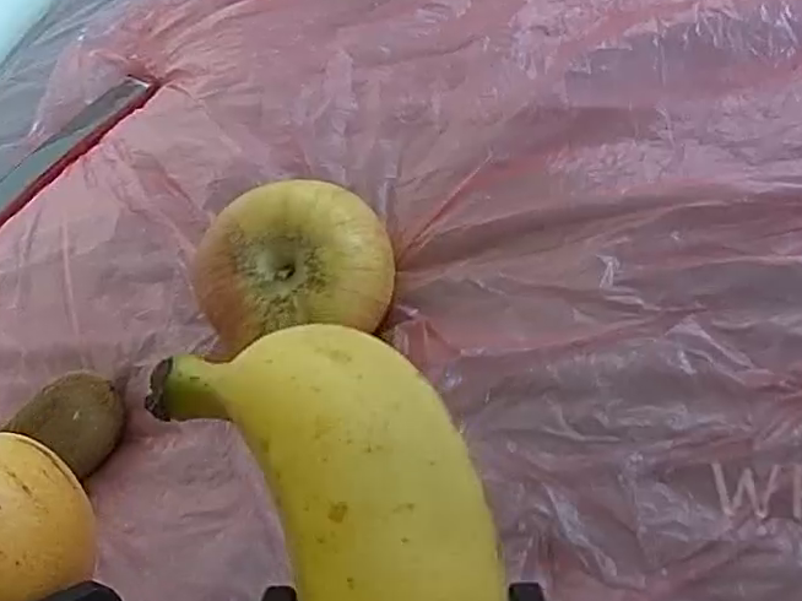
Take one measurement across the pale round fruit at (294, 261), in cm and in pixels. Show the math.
Real size ≈ 7.0 cm
Endpoints: (193, 279), (390, 245)
Size in pixels = √((390 - 193)² + (279 - 245)²) = 200 px
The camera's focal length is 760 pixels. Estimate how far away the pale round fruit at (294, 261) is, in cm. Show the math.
Depth = focal length · real size / size in pixels = 760 · 7.0 / 200 = 26.6 cm
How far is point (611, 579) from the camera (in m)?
0.183
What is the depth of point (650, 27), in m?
0.272
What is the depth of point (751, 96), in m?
0.240
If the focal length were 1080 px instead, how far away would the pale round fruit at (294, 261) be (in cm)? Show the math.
Depth = focal length · real size / size in pixels = 1080 · 7.0 / 200 = 37.8 cm
